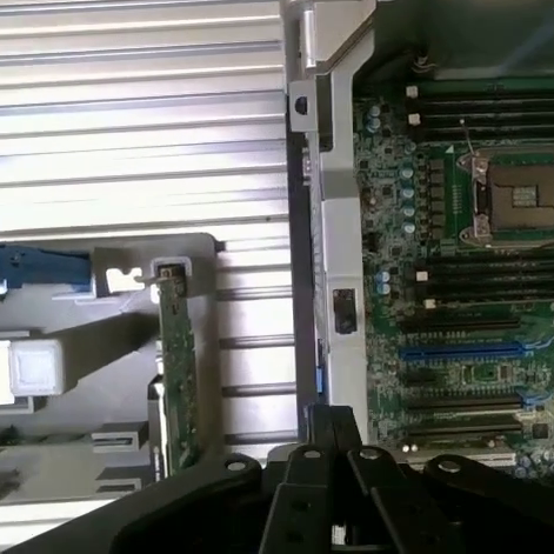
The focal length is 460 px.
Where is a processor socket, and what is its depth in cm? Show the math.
Location: (527, 189)
Endpoints: (522, 148), (524, 248)
Apparent span = √((524 − 522)² + (248 − 148)²) = 100 px
True span ≈ 7.6 cm
Depth = focal length × true span / apparent span = 460 × 7.6 / 100 = 35.0 cm
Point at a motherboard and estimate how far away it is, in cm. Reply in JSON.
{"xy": [516, 218], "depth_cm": 34.9}
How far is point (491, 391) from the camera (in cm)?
35.4
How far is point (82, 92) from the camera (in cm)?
37.2
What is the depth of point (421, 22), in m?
0.27
